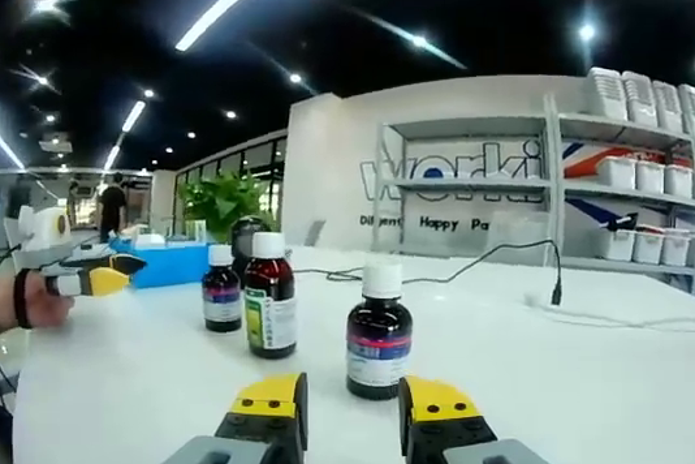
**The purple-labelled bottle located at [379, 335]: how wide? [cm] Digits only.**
4.6

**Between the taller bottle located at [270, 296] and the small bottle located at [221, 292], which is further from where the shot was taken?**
small bottle

